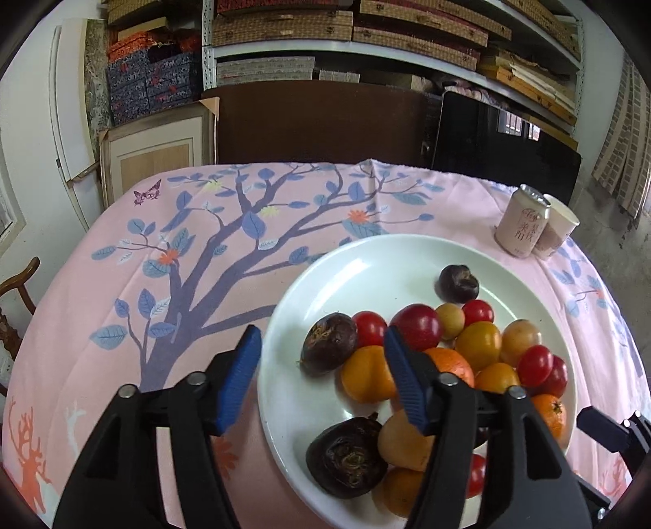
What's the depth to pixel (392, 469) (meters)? roughly 0.091 meters
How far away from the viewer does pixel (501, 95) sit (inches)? roughly 29.3 inches
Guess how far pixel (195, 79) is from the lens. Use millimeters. roughly 731 millimeters
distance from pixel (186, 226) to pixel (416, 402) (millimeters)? roughly 294 millimeters
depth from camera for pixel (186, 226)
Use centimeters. roughly 26.9 centimeters
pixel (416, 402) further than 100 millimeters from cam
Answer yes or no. no
